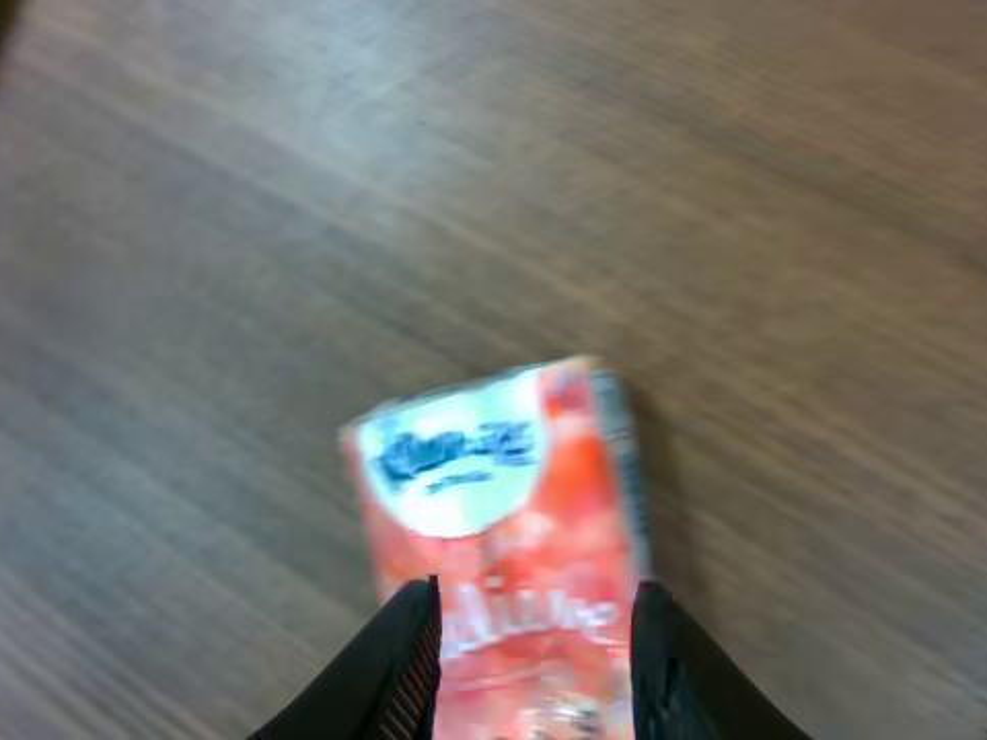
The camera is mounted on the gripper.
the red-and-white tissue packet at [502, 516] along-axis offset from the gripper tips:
24 millimeters.
